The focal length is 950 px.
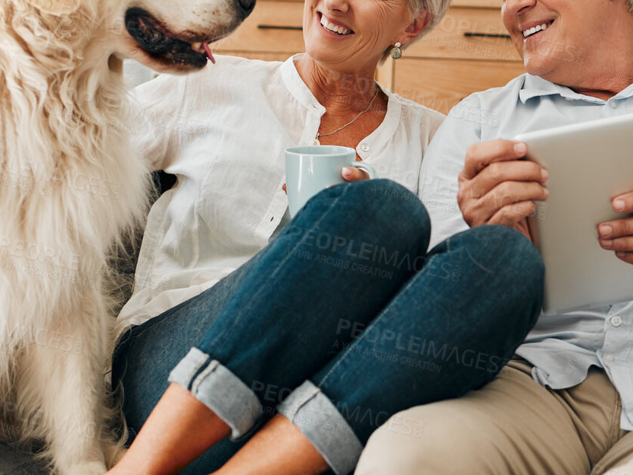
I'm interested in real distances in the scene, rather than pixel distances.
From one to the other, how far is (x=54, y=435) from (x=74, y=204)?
13.4 inches

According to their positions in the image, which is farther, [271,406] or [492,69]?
[492,69]

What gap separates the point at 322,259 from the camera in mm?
1177

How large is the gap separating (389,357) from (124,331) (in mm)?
568

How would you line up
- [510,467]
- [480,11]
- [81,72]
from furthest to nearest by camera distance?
[480,11], [81,72], [510,467]

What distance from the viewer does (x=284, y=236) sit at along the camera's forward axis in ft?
3.99

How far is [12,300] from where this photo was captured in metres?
1.33

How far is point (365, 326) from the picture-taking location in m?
1.23

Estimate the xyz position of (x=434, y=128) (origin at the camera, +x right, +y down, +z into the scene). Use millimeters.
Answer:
(227, -208, 1817)

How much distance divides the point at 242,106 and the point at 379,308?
589 millimetres

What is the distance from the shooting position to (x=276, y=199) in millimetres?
1619

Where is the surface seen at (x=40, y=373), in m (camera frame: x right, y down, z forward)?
(-0.40, 0.20, 1.42)

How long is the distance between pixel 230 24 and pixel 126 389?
1.85 feet

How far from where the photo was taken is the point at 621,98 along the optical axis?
1544mm

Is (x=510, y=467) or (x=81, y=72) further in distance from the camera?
(x=81, y=72)

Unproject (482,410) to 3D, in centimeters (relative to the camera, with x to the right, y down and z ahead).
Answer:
(21, 21, 116)

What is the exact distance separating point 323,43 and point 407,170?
0.27 m

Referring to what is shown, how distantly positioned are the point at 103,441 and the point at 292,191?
478 millimetres

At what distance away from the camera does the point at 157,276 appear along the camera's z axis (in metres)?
1.60

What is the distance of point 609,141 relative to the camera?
115 centimetres

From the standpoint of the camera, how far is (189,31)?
137 cm

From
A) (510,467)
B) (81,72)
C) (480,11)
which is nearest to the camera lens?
(510,467)

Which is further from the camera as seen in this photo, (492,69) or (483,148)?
(492,69)
